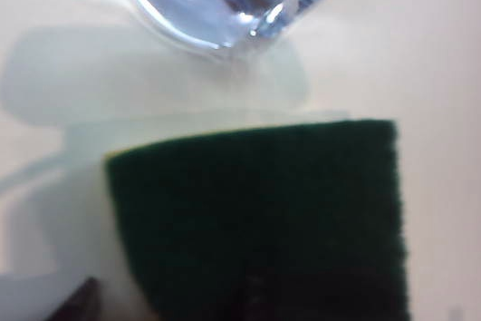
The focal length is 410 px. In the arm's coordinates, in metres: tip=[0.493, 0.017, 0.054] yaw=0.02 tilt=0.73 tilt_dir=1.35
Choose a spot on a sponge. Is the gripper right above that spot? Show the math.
Sponge: at (261, 233)
Going straight down, the gripper lands at: (163, 285)
Gap right in the image ≈ 0.025 m
Gap up in the image ≈ 0.013 m
Image right, in the arm's axes = (cos(yaw), sin(yaw)) = (cos(0.02), sin(0.02)) = (1.000, 0.020)
Image up, in the arm's axes = (-sin(yaw), cos(yaw)) = (-0.020, 1.000)
Move = gap right × image right + gap up × image up = 0.025 × (1.000, 0.020) + 0.013 × (-0.020, 1.000) = (0.025, 0.013) m
Goal = tip + move = (0.493, 0.017) + (0.025, 0.013) = (0.518, 0.030) m
Distance to move = √(0.025² + 0.013²) = 0.028 m
Lined up (within 0.02 m)? 0.028 ≥ 0.02, so no
